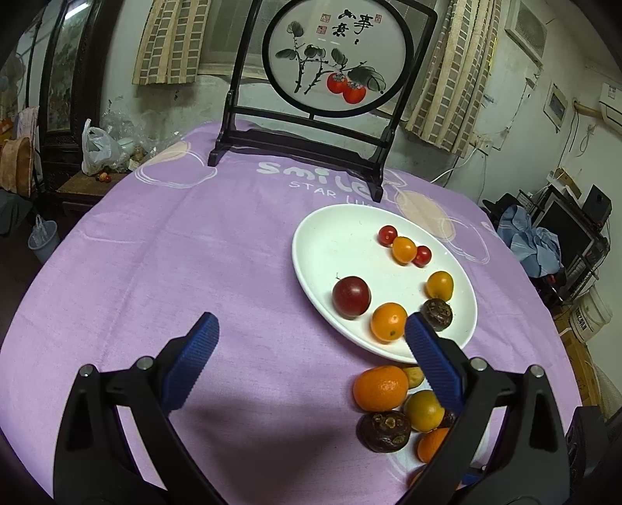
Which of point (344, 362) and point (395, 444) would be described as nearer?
point (395, 444)

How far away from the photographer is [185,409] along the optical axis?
12.9cm

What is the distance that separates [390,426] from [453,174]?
1.335 m

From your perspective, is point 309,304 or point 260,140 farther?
point 260,140

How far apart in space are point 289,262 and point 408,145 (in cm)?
105.7

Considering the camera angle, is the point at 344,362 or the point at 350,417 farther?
the point at 344,362

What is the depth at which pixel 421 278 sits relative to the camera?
0.314m

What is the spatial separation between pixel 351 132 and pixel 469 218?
15.25 inches

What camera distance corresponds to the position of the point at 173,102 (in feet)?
2.858

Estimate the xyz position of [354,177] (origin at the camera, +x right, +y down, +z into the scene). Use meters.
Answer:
(0.099, -0.156, 0.520)

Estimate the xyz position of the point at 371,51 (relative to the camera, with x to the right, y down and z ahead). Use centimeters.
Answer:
(11.1, -35.8, 31.9)

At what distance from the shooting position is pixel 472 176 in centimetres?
111.3

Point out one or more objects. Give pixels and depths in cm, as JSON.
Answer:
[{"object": "purple-clothed bench", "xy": [194, 249], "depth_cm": 24.6}]

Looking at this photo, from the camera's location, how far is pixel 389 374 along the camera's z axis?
161 mm

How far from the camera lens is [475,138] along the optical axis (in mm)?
970

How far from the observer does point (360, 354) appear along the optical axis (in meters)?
0.211

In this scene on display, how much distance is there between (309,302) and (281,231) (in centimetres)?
11.1

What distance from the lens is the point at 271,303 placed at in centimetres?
22.8
